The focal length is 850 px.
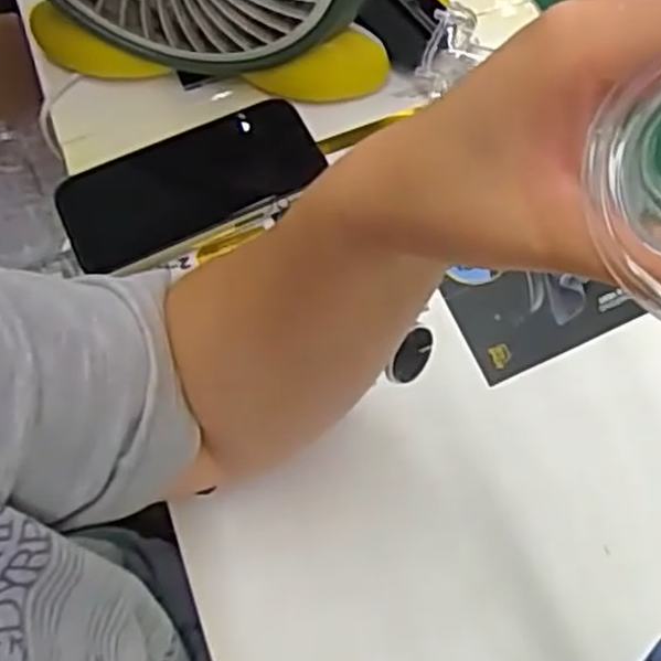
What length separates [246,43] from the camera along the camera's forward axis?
52.7 cm

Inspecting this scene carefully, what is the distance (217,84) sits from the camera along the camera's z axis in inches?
22.34

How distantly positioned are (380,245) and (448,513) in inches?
9.21

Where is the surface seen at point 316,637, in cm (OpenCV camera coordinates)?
(-0.2, 13.9, 42.1)

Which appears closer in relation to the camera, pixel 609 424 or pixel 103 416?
pixel 103 416

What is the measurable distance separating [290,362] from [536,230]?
0.562ft

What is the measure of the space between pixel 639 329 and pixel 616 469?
0.084 metres

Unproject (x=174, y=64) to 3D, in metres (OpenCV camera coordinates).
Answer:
(-0.096, -0.171, 0.554)

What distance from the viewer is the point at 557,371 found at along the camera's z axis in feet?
1.539

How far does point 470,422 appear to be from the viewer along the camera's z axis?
0.462 metres

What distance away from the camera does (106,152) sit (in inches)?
21.46

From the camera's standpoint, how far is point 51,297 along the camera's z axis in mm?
355

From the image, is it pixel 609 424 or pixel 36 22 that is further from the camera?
pixel 36 22

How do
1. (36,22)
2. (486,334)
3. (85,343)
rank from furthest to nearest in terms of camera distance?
1. (36,22)
2. (486,334)
3. (85,343)

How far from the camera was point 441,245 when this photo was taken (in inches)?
8.93

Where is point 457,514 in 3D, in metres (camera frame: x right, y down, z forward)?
(0.067, 0.092, 0.442)

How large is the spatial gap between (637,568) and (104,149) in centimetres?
39.2

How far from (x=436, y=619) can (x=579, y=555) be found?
0.077 metres

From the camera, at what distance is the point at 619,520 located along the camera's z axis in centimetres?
43.5

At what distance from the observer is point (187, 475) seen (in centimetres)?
41.5

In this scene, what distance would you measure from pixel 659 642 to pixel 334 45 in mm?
386

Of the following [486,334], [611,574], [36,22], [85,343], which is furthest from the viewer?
[36,22]
